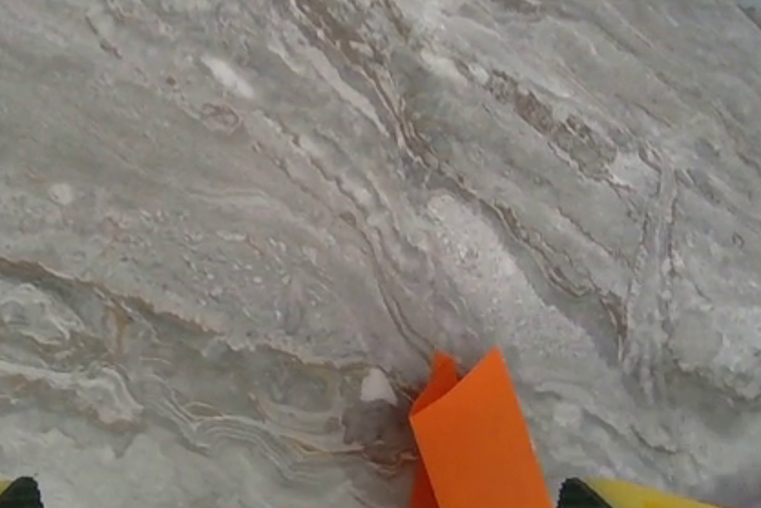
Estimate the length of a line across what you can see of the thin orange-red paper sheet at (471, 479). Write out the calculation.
Real size ≈ 7.0 cm
Endpoints: (411, 499), (538, 459)
Size in the image = √((538 − 411)² + (499 − 459)²) = 133 px
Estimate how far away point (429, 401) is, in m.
0.356
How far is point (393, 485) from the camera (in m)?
0.351
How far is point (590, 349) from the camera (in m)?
0.445
